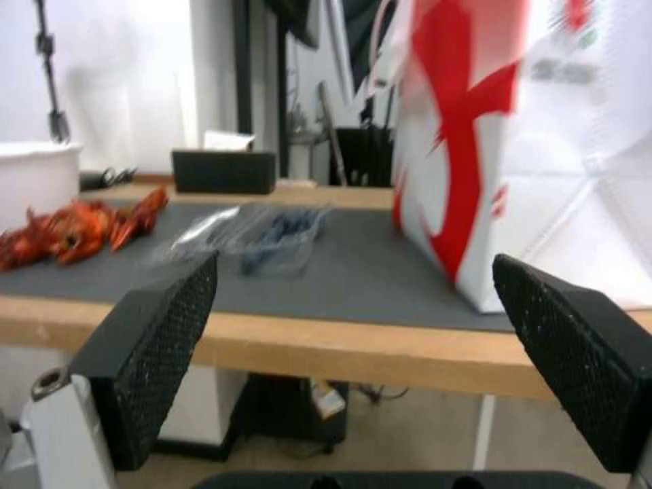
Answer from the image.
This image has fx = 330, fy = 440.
Question: Compute the depth of pixel <60, 160> in camera coordinates. (in millimeters)
Answer: 485

Question: Is the camera more than 410 mm away from pixel <65, 334>?
Answer: no

Question: Tell me the distance between the camera and pixel <502, 123>. (in millimeters)
Answer: 262

Question: What's the z-distance of pixel <516, 289> from the camera? (in millimeters)
Answer: 105

Question: What's the camera depth reading for pixel <331, 159>? (in millimeters)
Answer: 2966

